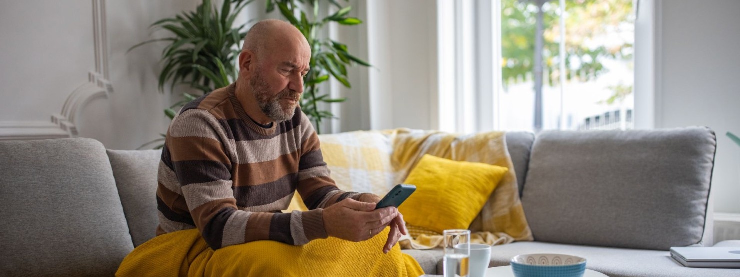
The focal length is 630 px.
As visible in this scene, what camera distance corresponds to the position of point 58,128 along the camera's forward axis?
7.73ft

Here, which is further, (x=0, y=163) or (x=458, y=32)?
(x=458, y=32)

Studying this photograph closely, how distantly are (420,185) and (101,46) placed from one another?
4.55ft

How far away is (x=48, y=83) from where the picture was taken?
2.35 m

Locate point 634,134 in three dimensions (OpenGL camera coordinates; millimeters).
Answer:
(991, 15, -2363)

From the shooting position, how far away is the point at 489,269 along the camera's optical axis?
5.13ft

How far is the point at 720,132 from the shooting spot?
2592mm

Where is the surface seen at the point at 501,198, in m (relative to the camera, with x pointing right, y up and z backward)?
(0.52, -0.24, -2.48)

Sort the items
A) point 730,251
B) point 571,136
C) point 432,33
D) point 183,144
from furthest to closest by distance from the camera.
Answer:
point 432,33
point 571,136
point 730,251
point 183,144

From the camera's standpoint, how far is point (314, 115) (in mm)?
3061

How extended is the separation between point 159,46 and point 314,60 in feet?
2.27

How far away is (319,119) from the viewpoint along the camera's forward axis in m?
3.10

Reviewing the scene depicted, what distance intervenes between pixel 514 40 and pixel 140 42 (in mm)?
1861

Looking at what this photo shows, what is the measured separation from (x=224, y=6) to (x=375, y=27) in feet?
3.14

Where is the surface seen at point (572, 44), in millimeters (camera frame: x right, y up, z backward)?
(1022, 474, -3178)

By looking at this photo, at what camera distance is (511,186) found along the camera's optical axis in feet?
8.17

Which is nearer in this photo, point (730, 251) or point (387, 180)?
point (730, 251)

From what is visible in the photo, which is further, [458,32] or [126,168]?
[458,32]

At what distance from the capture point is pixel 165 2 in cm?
283

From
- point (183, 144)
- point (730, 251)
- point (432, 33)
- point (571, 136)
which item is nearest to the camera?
point (183, 144)

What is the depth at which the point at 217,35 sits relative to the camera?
2.72 m

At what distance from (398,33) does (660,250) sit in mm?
1806

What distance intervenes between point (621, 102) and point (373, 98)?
1.25 meters
